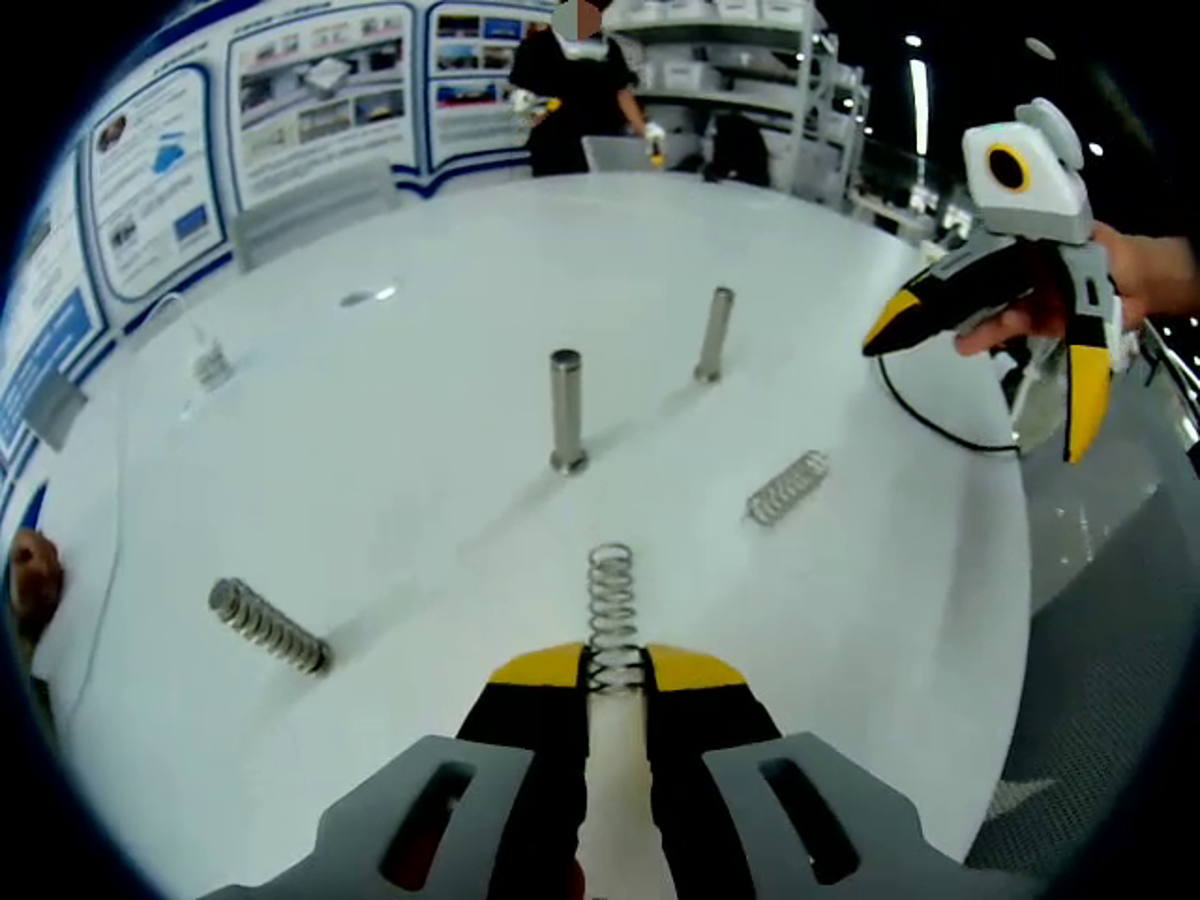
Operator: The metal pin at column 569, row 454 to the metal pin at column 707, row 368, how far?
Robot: 109 mm.
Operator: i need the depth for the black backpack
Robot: 1596 mm.
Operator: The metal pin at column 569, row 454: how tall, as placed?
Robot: 57 mm.
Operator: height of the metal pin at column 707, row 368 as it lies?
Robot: 56 mm.
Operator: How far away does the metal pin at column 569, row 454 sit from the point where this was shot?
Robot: 173 mm.
